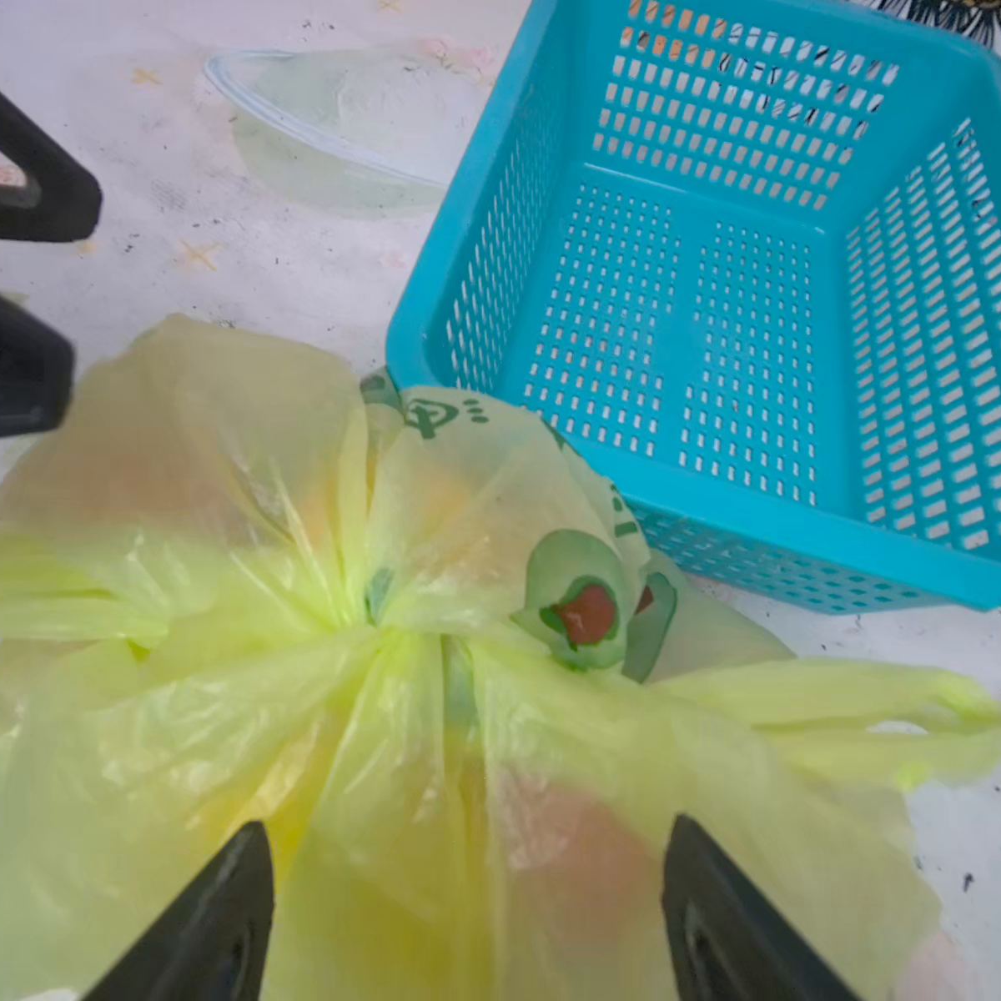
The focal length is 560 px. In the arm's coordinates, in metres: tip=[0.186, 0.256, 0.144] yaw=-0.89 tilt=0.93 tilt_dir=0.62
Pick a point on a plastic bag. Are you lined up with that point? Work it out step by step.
Plastic bag: at (336, 613)
Where the gripper would land if lowered straight down: (460, 851)
Error right in the image ≈ -0.025 m
Error up in the image ≈ 0.039 m
Image right, in the arm's axes = (cos(yaw), sin(yaw)) = (cos(-0.89), sin(-0.89)) = (0.629, -0.777)
Image up, in the arm's axes = (-sin(yaw), cos(yaw)) = (0.777, 0.629)
Move = error right * image right + error up * image up = -0.025 * (0.629, -0.777) + 0.039 * (0.777, 0.629) = (0.015, 0.044) m
Target = tip + move = (0.186, 0.256) + (0.015, 0.044) = (0.201, 0.300) m
Distance to move = sqrt(0.015^2 + 0.044^2) = 0.046 m
Lined up (within 0.02 m)? 0.046 >= 0.02, so no
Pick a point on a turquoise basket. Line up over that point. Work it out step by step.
Turquoise basket: at (747, 259)
Where the gripper would land if lowered straight down: (460, 851)
Error right in the image ≈ 0.208 m
Error up in the image ≈ 0.326 m
Image right, in the arm's axes = (cos(yaw), sin(yaw)) = (cos(-0.89), sin(-0.89)) = (0.629, -0.777)
Image up, in the arm's axes = (-sin(yaw), cos(yaw)) = (0.777, 0.629)
Move = error right * image right + error up * image up = 0.208 * (0.629, -0.777) + 0.326 * (0.777, 0.629) = (0.384, 0.043) m
Target = tip + move = (0.186, 0.256) + (0.384, 0.043) = (0.570, 0.299) m
Distance to move = sqrt(0.384^2 + 0.043^2) = 0.386 m
Lined up before moving (within 0.02 m)? 0.386 >= 0.02, so no
